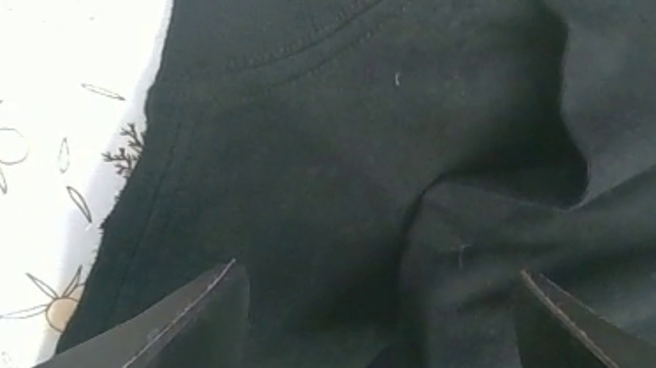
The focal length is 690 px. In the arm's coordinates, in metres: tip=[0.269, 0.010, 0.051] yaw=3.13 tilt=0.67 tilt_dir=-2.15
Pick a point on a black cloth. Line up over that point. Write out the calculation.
Black cloth: pixel (614, 36)
Where the gripper would land: (325, 231)
Error right in the picture ~ 0.076 m
Error up in the picture ~ 0.047 m
Picture right, in the arm's axes = (cos(yaw), sin(yaw)) = (cos(3.13), sin(3.13)) = (-1.000, 0.012)
Picture up, in the arm's axes = (-sin(yaw), cos(yaw)) = (-0.012, -1.000)
Move = error right * picture right + error up * picture up = 0.076 * (-1.000, 0.012) + 0.047 * (-0.012, -1.000) = (-0.077, -0.046) m
Target = tip + move = (0.269, 0.010) + (-0.077, -0.046) = (0.192, -0.036) m
Distance to move = sqrt((-0.077)**2 + (-0.046)**2) = 0.090 m
Lined up before the move (within 0.02 m)? 0.090 >= 0.02, so no
